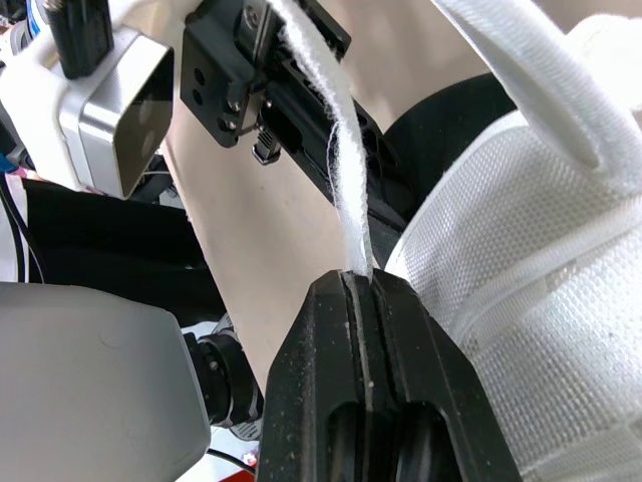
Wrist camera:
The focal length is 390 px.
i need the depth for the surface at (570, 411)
The camera is separated from the surface at (570, 411) by 70 millimetres.
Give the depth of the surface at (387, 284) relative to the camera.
Measured from the camera, the surface at (387, 284) is 81 millimetres away.
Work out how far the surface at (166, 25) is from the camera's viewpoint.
The surface at (166, 25) lies at roughly 124 millimetres from the camera.
